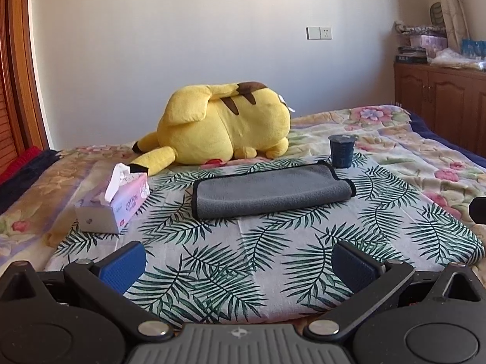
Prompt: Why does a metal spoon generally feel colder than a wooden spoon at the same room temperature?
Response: Metal conducts heat away from the hand more quickly than wood does.

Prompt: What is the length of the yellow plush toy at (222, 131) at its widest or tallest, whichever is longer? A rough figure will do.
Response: 37 cm

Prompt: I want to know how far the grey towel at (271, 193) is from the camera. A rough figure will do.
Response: 50 cm

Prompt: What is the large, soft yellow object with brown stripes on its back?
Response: A plush toy

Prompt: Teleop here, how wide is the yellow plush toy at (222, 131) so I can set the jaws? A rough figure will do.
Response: 20 cm

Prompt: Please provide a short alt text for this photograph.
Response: A robotic gripper faces a bed on which a plush toy, a tissue box, a cup and a folded grey cloth rest.

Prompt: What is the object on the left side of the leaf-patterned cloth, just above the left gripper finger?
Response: A tissue box

